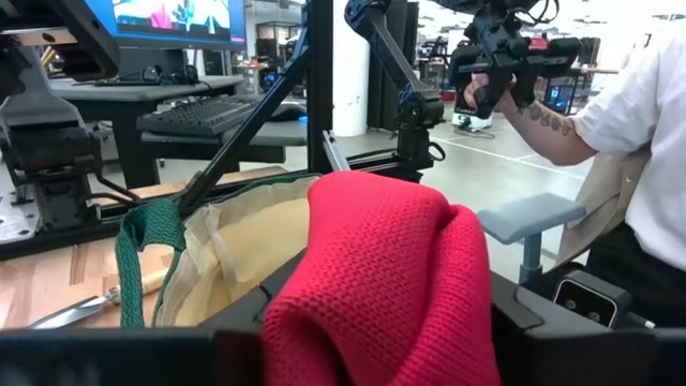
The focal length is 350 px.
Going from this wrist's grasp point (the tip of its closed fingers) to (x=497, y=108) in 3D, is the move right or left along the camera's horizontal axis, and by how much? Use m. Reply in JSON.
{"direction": "right", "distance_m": 0.263}

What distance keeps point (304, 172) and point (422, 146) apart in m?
0.26

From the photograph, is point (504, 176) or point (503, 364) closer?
point (503, 364)

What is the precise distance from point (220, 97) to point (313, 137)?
552mm

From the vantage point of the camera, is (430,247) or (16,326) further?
(16,326)

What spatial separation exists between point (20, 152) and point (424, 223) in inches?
18.60

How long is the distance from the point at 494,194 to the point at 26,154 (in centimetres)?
291.2

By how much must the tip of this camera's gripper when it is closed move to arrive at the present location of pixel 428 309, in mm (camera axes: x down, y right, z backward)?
(2, 5, 46)

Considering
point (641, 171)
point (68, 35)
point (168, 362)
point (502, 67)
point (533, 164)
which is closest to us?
point (168, 362)

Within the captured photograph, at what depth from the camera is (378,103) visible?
4.45 m

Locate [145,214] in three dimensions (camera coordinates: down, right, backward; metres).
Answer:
(0.009, -0.099, -0.170)

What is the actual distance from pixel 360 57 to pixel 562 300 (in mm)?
4022

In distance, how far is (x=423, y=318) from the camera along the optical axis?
62mm

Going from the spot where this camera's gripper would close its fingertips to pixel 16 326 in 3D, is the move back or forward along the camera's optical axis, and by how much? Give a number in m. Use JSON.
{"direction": "forward", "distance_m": 0.192}

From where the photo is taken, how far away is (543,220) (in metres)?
0.65

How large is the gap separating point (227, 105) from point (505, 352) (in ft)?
3.04

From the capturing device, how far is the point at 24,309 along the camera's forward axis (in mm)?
322

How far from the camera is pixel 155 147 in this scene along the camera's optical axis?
724mm

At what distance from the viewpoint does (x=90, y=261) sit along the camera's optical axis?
15.67 inches

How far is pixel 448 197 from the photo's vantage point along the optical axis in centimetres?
274.2

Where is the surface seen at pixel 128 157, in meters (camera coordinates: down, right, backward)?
(-0.083, -0.464, -0.733)

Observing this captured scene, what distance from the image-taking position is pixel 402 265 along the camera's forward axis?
6.3 cm

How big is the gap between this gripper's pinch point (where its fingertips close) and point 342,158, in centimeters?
47.4

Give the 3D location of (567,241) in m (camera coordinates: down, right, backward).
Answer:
(0.108, 0.525, -0.816)

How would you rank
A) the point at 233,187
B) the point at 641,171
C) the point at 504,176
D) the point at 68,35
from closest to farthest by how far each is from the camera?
the point at 68,35 → the point at 233,187 → the point at 641,171 → the point at 504,176

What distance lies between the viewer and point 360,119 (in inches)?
168.58

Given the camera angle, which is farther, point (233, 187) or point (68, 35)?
point (233, 187)
